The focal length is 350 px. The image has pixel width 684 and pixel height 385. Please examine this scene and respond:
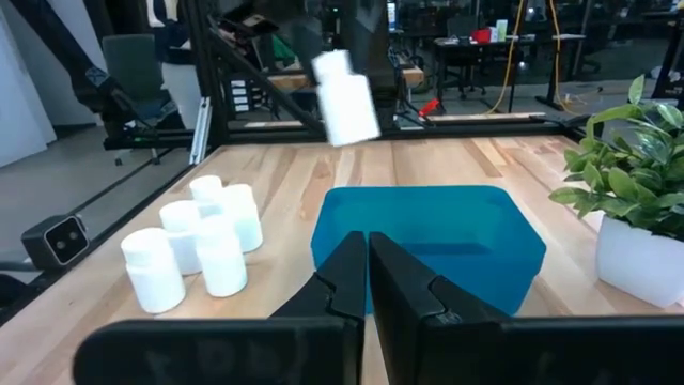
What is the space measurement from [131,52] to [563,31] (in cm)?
474.0

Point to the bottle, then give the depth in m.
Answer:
(344,96), 0.267 m

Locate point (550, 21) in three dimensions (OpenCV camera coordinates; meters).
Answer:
(2.448, -1.957, 4.004)

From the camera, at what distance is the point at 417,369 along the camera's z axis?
0.201 feet

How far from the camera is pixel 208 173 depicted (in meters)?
0.64

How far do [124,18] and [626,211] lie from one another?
15.099ft

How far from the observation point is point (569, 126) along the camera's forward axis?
70.2cm

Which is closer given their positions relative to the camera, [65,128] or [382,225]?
[382,225]

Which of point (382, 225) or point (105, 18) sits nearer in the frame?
point (382, 225)

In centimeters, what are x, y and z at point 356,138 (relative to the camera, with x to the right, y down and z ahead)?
(1.3, -4.1, 27.4)

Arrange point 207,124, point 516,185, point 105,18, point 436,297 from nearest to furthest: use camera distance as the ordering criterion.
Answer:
point 436,297 < point 516,185 < point 207,124 < point 105,18

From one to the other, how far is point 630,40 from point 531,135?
195.72 inches

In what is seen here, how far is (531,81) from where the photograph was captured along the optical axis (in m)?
4.44

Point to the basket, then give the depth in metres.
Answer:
[428,241], 0.403 metres

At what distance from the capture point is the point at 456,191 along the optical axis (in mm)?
379

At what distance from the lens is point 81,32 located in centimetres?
368.4

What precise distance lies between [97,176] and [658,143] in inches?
149.75

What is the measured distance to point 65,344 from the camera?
0.29 m

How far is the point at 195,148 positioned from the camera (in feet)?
2.33
